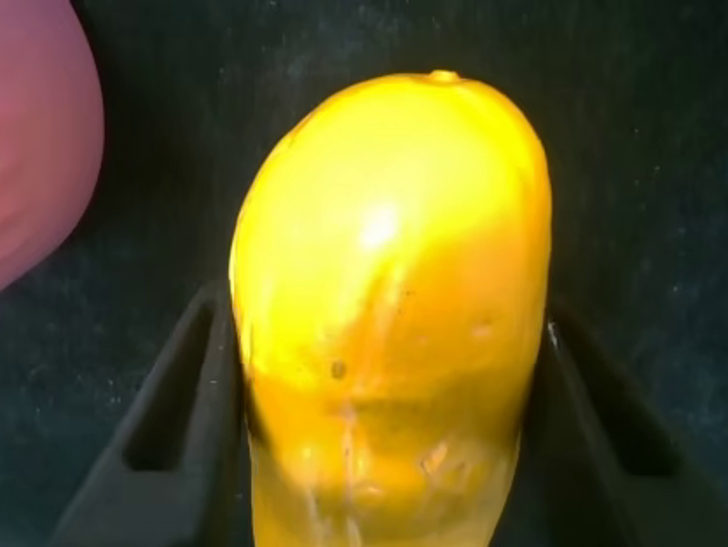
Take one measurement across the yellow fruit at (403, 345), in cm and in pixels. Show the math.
Actual span ≈ 5.5 cm
Endpoints: (240, 345), (538, 345)
Apparent span = 538 − 240 = 298 px
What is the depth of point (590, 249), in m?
0.127
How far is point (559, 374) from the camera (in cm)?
10.4
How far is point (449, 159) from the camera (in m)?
0.088
